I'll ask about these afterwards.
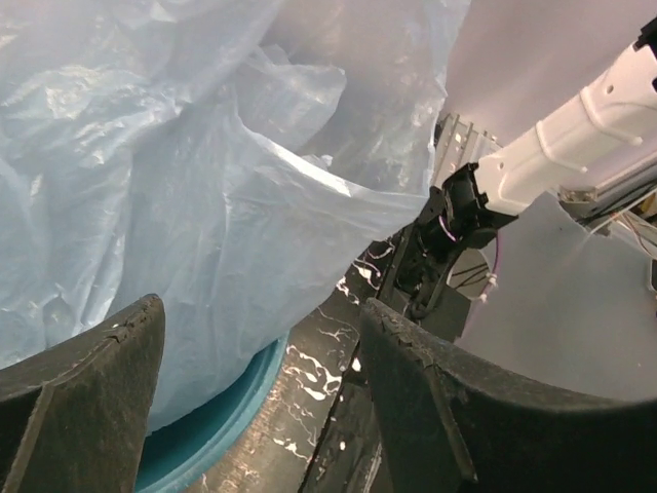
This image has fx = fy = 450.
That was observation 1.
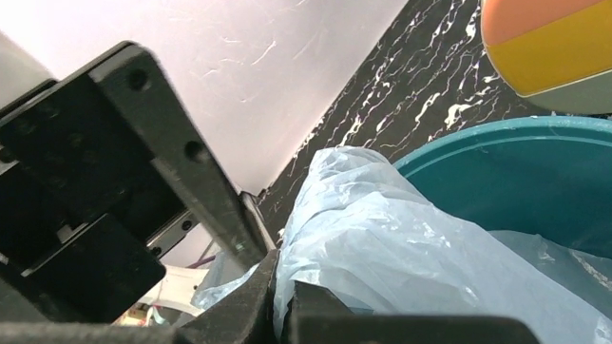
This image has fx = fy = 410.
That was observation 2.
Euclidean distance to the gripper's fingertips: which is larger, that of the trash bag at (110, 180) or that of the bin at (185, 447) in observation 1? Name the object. bin
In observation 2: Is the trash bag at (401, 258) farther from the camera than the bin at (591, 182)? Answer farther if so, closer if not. closer
